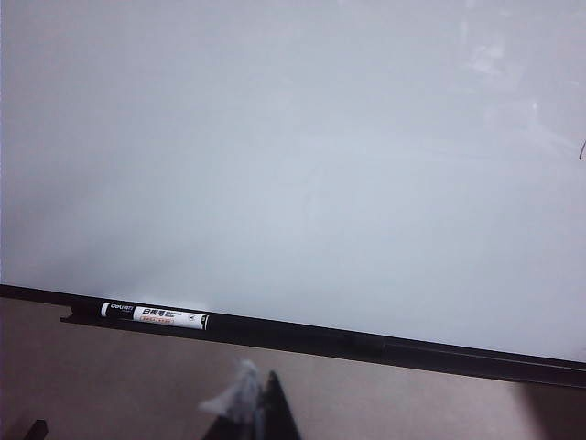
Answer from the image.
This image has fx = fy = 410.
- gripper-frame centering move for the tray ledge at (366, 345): 7.9 cm right, then 26.0 cm down.
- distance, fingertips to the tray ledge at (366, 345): 38.2 cm.
